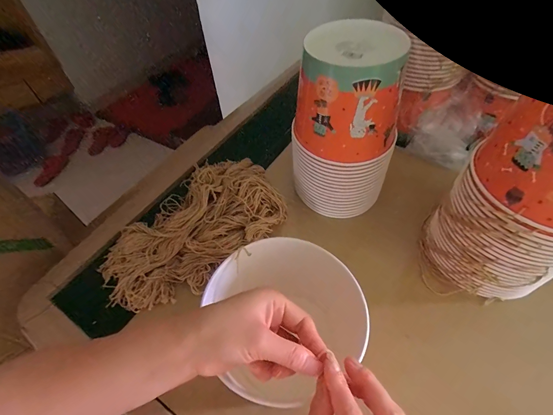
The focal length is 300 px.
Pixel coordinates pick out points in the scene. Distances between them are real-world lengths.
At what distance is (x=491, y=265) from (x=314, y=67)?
1.061 feet

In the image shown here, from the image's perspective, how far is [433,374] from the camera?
0.400 meters

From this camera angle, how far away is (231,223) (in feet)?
1.561

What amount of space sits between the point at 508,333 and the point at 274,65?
4.364 feet

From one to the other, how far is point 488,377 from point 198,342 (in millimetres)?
390

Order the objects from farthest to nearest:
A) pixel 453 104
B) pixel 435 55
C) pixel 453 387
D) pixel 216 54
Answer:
pixel 216 54, pixel 453 104, pixel 435 55, pixel 453 387

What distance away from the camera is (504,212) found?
1.042ft

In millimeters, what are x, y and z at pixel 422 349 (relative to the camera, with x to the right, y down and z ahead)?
(204, 199, 415)

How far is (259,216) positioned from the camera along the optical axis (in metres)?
0.477

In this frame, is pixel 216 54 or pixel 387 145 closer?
pixel 387 145

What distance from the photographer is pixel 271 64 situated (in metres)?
1.360

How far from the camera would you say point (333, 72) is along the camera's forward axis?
0.341 metres

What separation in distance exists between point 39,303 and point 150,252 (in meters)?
0.186

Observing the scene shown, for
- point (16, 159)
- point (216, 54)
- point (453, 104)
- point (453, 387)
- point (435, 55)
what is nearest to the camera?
point (16, 159)

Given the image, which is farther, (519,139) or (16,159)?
(16,159)

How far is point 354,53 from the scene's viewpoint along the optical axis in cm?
36.7

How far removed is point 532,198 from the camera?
29.2cm

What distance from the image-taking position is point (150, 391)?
0.240 meters

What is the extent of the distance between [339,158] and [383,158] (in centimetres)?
6.6

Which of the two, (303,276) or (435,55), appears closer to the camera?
(303,276)

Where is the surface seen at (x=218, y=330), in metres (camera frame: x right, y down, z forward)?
(-0.042, 0.090, 0.217)

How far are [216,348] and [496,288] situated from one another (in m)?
0.376

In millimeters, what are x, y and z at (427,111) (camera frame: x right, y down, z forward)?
(293, -187, 572)
